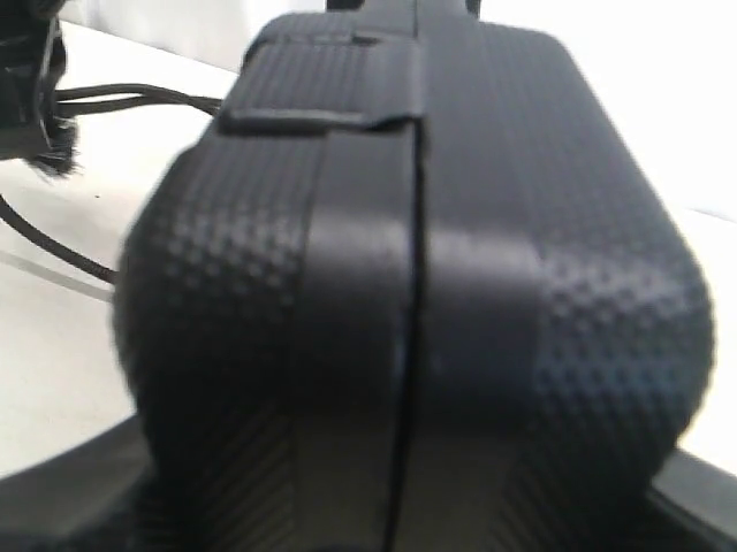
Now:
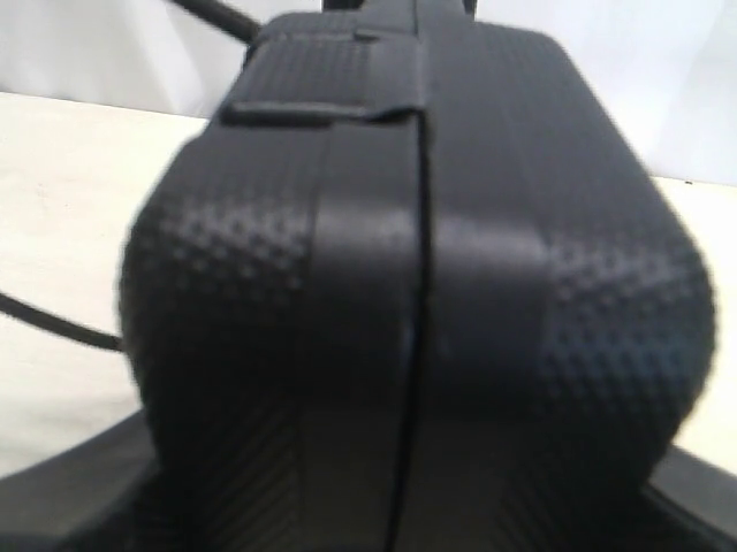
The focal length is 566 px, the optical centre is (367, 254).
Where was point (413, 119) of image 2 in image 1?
moved
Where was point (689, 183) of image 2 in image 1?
out of view
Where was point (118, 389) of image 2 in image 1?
hidden
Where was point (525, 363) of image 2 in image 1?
moved
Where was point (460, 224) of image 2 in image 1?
moved
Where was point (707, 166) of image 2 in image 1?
out of view
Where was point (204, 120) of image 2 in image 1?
hidden
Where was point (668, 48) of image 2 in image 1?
out of view
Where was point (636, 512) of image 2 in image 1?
on the gripper
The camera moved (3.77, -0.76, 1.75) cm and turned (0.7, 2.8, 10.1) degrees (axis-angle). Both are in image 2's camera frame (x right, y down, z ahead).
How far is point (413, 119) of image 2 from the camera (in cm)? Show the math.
Match in image 1: it moved, so can't triangulate
Depth ≈ 6.0 cm
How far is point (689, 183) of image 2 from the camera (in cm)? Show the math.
Match in image 1: out of view, so can't triangulate
Depth ≈ 54.5 cm
